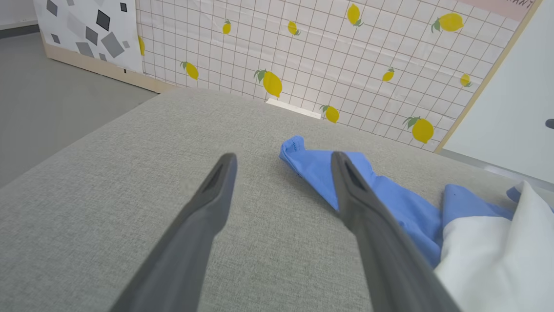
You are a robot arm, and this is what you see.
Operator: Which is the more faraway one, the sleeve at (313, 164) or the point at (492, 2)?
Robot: From the camera's viewpoint, the farther of the sleeve at (313, 164) and the point at (492, 2) is the point at (492, 2).
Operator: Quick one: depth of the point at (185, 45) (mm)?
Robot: In camera coordinates, the point at (185, 45) has a depth of 877 mm.
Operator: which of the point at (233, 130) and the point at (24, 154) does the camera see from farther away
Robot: For the point at (233, 130) versus the point at (24, 154), the deeper object is the point at (24, 154).
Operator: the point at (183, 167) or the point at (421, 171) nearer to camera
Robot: Comparing the point at (183, 167) and the point at (421, 171), the smaller distance from the camera belongs to the point at (183, 167).
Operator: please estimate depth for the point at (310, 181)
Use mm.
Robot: The range from the camera to the point at (310, 181) is 242 mm.
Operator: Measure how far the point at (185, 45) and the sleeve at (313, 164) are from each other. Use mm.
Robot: Between the point at (185, 45) and the sleeve at (313, 164), the distance is 849 mm.
